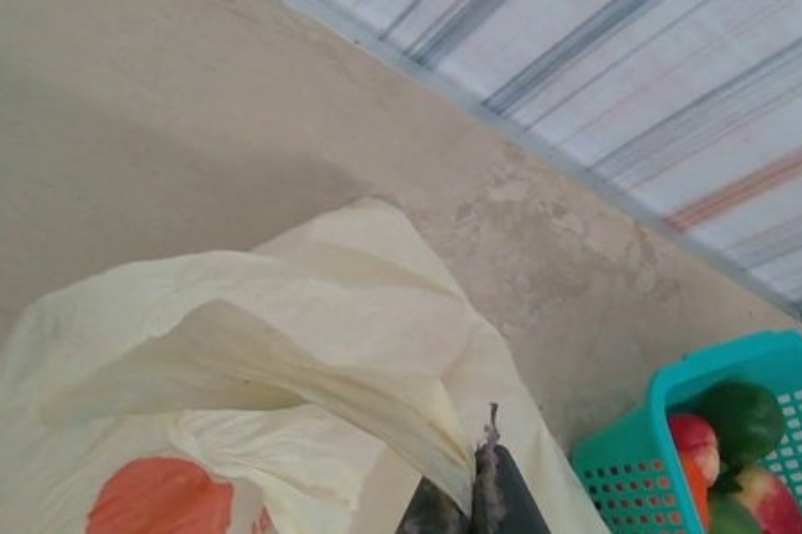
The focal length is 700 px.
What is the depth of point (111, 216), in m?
0.352
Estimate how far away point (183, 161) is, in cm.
39.0
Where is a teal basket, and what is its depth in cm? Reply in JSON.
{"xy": [627, 467], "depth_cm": 44.1}
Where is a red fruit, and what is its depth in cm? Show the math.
Pixel: (693, 440)
Edge pixels: (672, 414), (718, 466)
Span in the image = sqrt((718 - 672)^2 + (466 - 414)^2) = 69 px
Real span: about 5.0 cm
Depth = focal length * real span / span in the image = 700 * 5.0 / 69 = 50.7 cm
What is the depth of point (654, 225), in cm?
74.1
